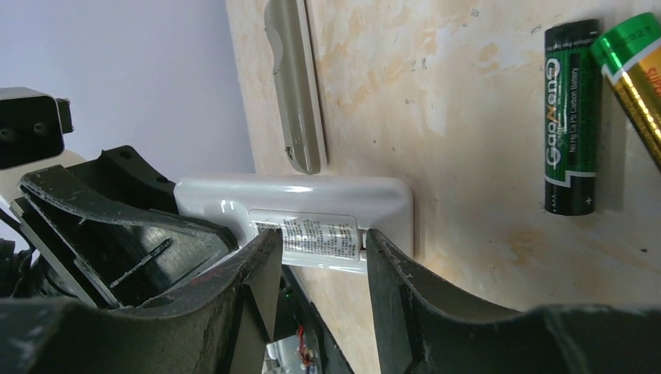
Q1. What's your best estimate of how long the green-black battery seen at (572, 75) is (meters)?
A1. Estimated 0.042m.

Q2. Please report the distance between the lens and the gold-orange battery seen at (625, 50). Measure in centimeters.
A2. 6.1cm, roughly.

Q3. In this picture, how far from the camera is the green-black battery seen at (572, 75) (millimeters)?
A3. It's about 71mm away.

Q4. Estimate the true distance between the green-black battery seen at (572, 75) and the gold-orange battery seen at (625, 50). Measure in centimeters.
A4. I get 1.0cm.

